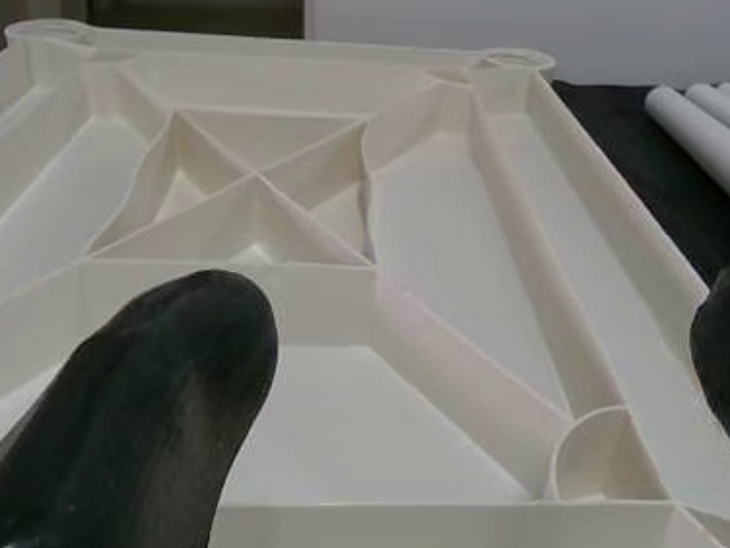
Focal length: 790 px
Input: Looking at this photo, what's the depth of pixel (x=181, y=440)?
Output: roughly 2.9 inches
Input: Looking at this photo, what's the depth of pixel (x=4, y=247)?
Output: roughly 11.8 inches
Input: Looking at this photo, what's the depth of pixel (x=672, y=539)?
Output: roughly 7.0 inches
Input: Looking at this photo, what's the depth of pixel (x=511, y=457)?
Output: roughly 8.6 inches
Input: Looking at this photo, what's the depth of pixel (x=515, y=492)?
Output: roughly 8.3 inches
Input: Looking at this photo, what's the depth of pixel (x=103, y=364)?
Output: roughly 2.9 inches
